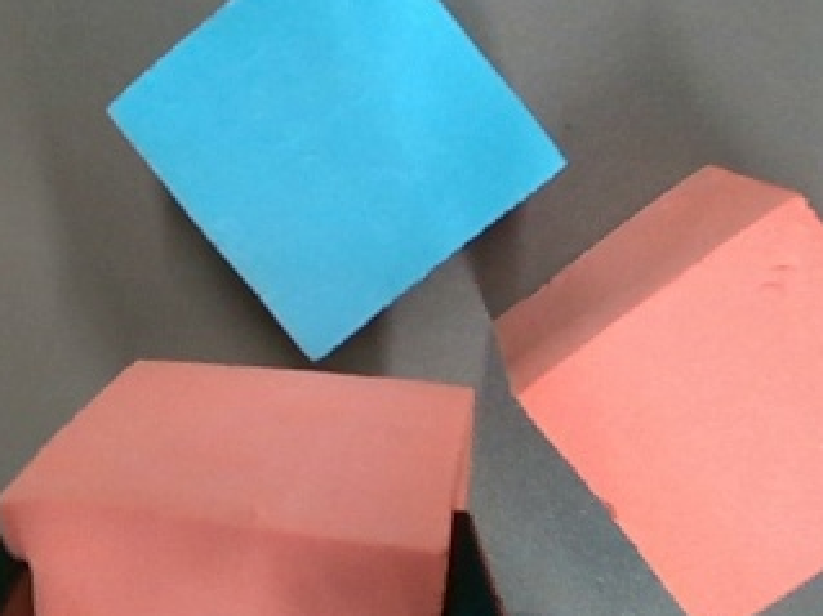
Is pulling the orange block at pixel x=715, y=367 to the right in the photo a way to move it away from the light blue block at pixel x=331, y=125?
Yes.
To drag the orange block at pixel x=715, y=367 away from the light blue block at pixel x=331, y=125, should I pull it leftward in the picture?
No.
